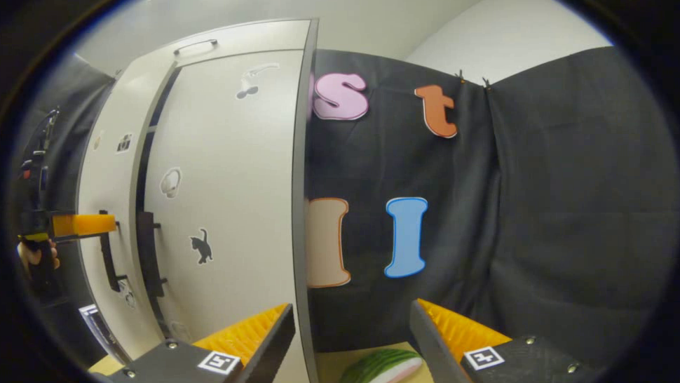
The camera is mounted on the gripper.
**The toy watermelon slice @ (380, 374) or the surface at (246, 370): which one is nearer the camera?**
Should be the surface at (246, 370).

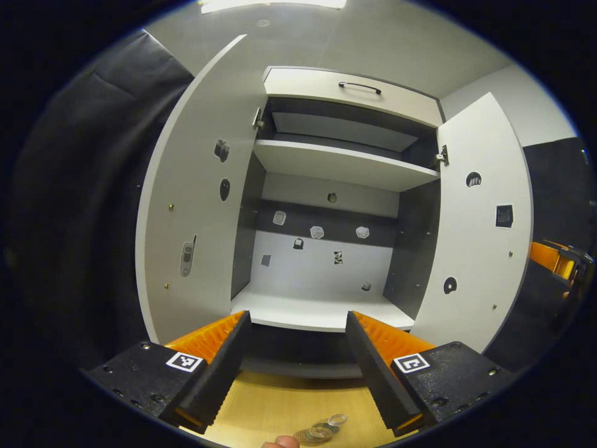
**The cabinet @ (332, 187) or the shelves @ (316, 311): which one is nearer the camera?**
Should be the shelves.

